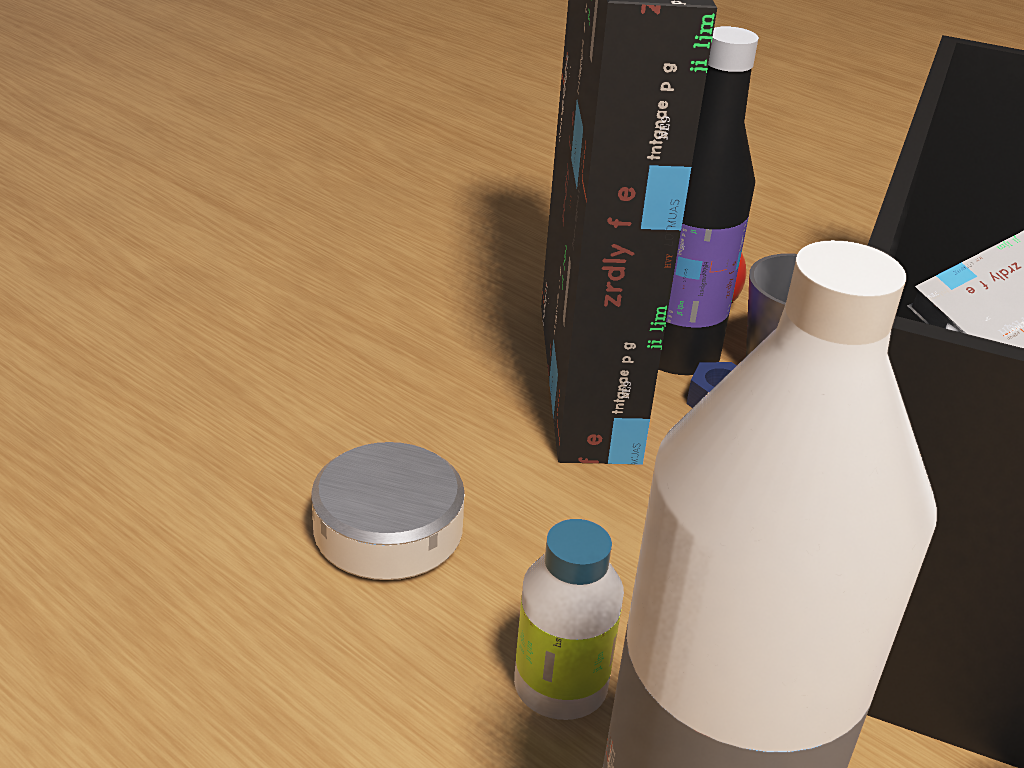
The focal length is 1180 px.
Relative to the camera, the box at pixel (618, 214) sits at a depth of 63.7 centimetres.
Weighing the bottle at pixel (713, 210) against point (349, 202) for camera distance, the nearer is the bottle at pixel (713, 210).
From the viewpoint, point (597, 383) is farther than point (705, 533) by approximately 35.4 centimetres.
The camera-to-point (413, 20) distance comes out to 137.2 centimetres.
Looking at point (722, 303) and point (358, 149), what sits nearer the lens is point (722, 303).
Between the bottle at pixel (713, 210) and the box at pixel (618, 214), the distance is 13.4 centimetres.
